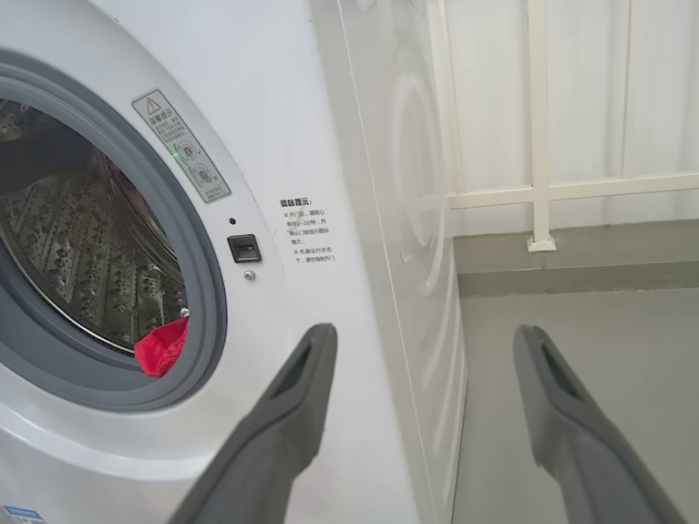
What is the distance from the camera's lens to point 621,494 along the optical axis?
58mm

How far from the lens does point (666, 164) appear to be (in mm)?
1137

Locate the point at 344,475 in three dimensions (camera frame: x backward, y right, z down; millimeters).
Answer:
(-422, -6, 208)

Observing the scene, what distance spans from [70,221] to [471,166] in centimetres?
98.2

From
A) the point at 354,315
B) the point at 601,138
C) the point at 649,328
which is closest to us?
the point at 354,315

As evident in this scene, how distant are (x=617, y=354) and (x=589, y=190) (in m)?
0.505

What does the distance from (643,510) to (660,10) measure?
53.98 inches

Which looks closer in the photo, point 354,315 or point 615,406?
point 354,315

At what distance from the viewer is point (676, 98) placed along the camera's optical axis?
42.40 inches

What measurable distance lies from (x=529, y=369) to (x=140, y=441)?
544 millimetres

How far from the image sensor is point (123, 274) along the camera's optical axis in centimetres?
81.6

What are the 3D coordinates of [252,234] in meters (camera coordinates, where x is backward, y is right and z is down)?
(-0.365, -0.075, -0.020)

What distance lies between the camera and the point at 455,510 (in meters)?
0.622

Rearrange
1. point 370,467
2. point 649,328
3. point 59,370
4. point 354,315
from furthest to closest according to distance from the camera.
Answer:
point 649,328, point 59,370, point 370,467, point 354,315

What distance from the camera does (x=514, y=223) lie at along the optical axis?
4.346 ft

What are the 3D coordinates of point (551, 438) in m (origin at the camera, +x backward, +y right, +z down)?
(-0.076, 0.037, 0.033)

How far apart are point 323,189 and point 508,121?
3.534 feet

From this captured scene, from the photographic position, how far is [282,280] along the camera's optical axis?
37.1 centimetres

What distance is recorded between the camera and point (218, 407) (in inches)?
18.31

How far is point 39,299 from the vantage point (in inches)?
23.46

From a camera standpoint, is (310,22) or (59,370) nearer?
(310,22)

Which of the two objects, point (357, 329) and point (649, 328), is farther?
point (649, 328)

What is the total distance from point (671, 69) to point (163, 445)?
4.436 ft
